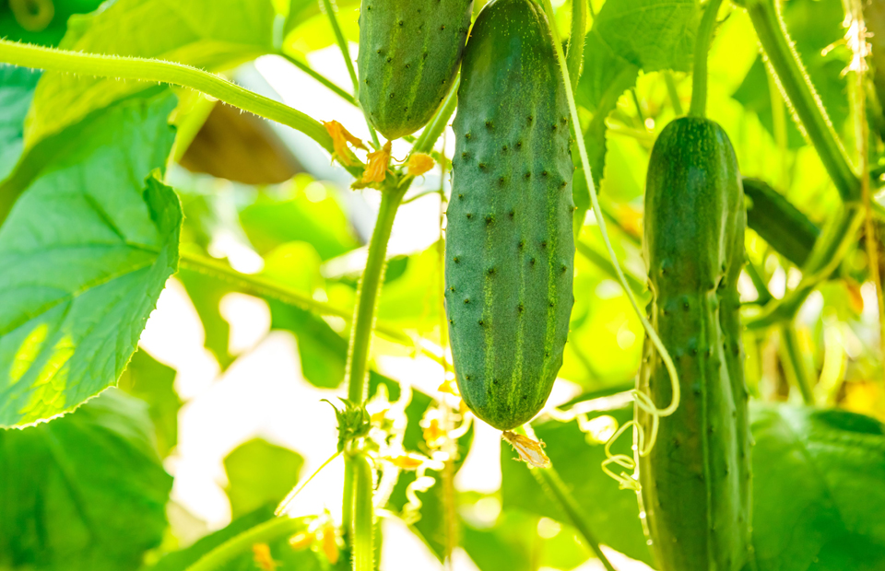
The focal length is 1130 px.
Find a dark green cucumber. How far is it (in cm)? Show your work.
Position in the image: (780, 222)
Opposite edges: (744, 178), (808, 258)
Apparent span = √((808 − 744)² + (258 − 178)²) = 102 px
Real span ≈ 4.5 cm
Distance = focal length × real span / apparent span = 1130 × 4.5 / 102 = 49.9 cm
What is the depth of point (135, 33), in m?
0.514
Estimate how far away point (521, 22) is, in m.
0.377
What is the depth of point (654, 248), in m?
0.420
